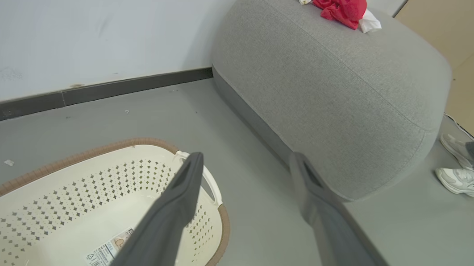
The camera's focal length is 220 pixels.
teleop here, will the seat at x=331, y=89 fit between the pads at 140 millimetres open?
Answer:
no
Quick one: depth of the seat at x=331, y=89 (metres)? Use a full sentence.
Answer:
The estimated depth of the seat at x=331, y=89 from the camera is 0.420 metres.
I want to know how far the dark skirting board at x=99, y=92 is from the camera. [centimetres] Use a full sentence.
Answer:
The estimated depth of the dark skirting board at x=99, y=92 from the camera is 52.8 centimetres.
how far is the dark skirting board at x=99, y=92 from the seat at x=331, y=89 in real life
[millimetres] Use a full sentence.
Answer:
Taking depth into account, the seat at x=331, y=89 and the dark skirting board at x=99, y=92 are 531 millimetres apart.
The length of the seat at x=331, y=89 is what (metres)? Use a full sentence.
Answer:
At full length, the seat at x=331, y=89 measures close to 0.534 metres.
